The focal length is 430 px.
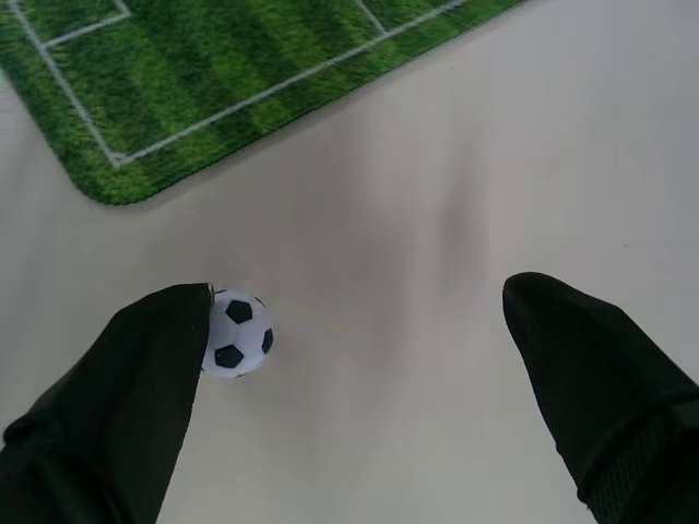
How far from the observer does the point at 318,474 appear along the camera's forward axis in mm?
115

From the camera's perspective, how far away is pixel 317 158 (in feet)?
0.47

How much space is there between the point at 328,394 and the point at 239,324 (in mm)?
35

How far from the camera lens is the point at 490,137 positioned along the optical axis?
0.16m

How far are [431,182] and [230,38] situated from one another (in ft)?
0.28

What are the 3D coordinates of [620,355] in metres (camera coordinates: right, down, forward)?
(0.042, 0.014, 0.064)

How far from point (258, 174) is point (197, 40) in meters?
0.05

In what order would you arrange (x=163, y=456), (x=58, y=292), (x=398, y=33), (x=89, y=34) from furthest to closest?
1. (x=398, y=33)
2. (x=89, y=34)
3. (x=58, y=292)
4. (x=163, y=456)

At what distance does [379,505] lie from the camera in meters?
0.12

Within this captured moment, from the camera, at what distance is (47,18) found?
137 millimetres

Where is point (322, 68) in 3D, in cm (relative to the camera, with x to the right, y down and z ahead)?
(-0.8, -6.8, 15.2)

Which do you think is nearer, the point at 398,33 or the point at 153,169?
the point at 153,169

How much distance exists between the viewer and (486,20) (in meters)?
0.18

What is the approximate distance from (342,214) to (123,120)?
74 mm

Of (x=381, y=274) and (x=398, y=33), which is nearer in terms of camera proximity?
(x=381, y=274)

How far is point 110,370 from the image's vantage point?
0.202 feet

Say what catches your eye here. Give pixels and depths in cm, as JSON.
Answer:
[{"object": "soccer ball", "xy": [237, 333], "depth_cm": 10.3}]

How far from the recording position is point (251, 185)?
136 millimetres
